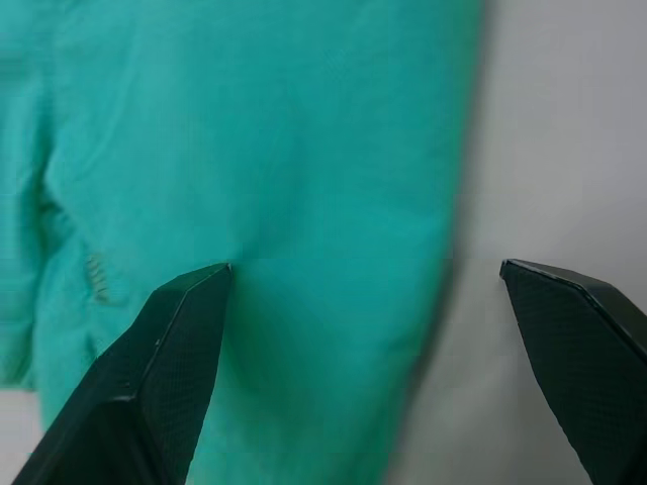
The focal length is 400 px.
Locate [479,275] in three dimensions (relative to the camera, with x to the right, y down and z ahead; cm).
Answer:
(3.9, 0.8, 10.0)

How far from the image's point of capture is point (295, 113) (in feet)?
0.29

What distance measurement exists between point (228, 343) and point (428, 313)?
50 mm

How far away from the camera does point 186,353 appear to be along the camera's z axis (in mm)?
72

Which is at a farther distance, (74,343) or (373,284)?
(74,343)

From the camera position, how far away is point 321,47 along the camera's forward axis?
0.276 feet

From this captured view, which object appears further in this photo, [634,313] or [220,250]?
[220,250]

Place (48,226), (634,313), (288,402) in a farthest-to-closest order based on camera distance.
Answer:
(48,226)
(288,402)
(634,313)

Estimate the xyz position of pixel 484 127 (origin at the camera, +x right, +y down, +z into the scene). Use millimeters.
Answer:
(37, -26, 90)

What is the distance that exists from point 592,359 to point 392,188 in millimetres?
49

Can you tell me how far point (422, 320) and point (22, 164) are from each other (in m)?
0.14

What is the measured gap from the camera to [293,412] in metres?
0.10

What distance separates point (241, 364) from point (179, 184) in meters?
0.05

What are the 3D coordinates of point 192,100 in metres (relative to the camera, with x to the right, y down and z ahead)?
(-0.033, -0.036, 0.101)

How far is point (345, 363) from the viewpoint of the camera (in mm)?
93

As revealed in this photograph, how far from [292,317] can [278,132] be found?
0.04 metres

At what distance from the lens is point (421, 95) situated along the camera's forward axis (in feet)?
0.27

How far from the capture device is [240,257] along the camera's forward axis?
0.10m

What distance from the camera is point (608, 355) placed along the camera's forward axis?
0.07 m

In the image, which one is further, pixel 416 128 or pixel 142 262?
pixel 142 262

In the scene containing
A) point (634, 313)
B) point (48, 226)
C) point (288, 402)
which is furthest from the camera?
point (48, 226)

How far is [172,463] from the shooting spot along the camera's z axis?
0.06 metres
